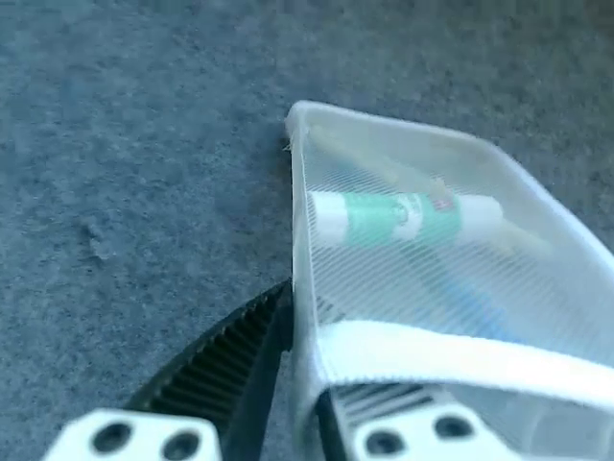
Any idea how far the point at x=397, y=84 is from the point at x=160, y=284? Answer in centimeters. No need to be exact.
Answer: 20 cm
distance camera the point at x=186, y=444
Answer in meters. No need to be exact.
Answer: 0.07 m
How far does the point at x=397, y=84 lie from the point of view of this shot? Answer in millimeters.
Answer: 298 mm
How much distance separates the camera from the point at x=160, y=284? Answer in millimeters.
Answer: 256 mm
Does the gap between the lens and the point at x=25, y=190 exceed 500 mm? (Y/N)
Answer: N
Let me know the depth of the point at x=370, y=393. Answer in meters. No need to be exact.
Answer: 0.09 m
